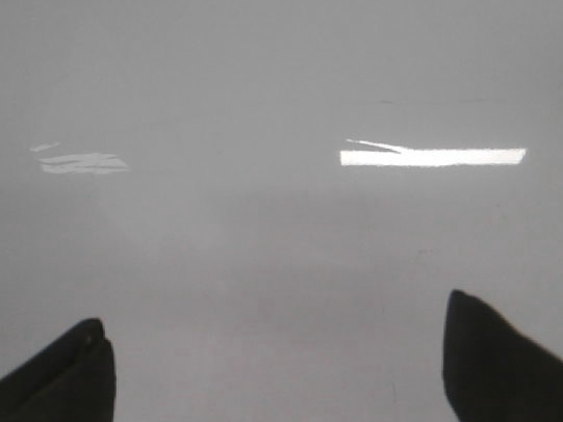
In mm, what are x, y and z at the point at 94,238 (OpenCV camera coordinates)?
(-142, 21, 388)

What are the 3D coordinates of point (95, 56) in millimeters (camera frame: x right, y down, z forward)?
(-138, -114, 379)

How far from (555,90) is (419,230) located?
11.8cm

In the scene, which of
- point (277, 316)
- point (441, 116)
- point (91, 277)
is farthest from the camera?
point (91, 277)

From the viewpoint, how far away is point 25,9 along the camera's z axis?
1.272ft

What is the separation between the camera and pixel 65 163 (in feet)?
1.279

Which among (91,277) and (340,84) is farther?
(91,277)

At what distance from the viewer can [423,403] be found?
34.7 cm

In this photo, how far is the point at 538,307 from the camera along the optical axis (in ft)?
1.083

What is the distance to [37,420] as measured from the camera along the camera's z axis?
0.272 feet

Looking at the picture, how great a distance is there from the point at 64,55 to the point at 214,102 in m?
0.124

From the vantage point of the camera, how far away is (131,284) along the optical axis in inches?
15.14

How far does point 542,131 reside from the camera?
32.5 cm

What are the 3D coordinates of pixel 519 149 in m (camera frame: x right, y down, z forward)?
(0.150, -0.039, 0.328)

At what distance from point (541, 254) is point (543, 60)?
4.73 inches

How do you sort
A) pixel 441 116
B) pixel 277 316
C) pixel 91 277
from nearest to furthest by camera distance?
pixel 441 116
pixel 277 316
pixel 91 277

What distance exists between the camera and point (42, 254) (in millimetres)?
398

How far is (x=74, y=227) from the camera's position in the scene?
39.1 cm

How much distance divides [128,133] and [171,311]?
0.136 m

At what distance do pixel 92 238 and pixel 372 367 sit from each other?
8.90 inches

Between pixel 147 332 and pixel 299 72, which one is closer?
pixel 299 72

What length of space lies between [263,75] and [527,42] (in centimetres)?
16.8

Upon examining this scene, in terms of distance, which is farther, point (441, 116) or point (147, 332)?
point (147, 332)
